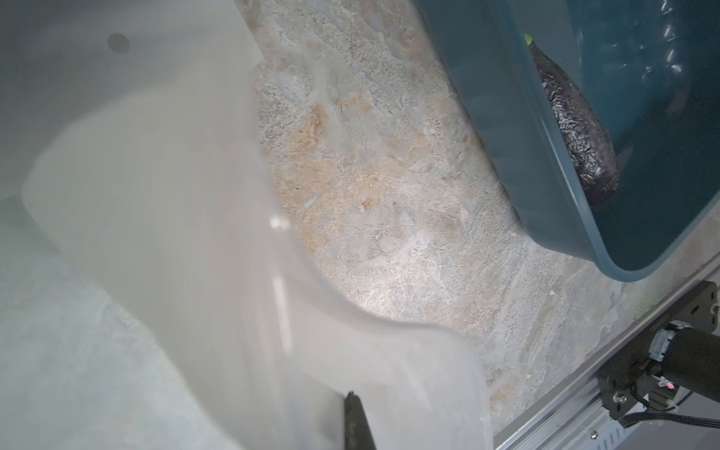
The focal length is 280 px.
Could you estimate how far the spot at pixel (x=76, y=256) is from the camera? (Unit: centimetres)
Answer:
14.0 cm
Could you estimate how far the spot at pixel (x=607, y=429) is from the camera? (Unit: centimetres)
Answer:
33.7 cm
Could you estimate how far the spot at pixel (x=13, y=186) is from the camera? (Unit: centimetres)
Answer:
12.9 cm
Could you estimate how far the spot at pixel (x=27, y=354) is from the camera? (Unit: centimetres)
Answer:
13.5 cm
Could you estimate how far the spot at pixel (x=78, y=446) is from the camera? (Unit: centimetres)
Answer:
14.7 cm
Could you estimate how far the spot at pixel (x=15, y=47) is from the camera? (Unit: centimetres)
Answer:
12.6 cm
